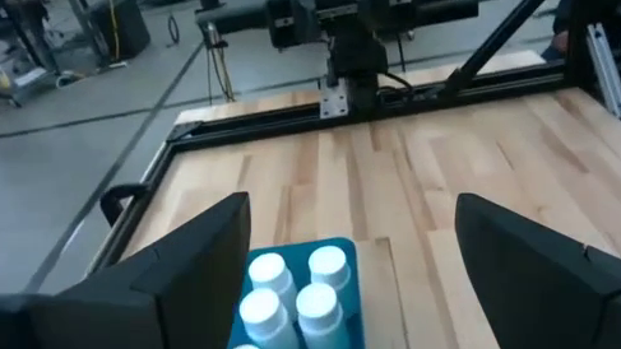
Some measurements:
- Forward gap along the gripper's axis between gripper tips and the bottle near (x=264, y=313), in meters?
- Approx. 0.183 m.
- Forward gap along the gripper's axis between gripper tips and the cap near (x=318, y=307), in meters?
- Approx. 0.180 m.
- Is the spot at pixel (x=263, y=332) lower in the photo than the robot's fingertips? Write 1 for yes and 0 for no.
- 1.
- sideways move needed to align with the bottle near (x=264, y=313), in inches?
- It comes to 2.2 in to the left.
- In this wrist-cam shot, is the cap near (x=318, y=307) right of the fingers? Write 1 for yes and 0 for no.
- 0
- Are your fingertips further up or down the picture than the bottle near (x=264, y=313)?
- The fingertips are further up in the picture.
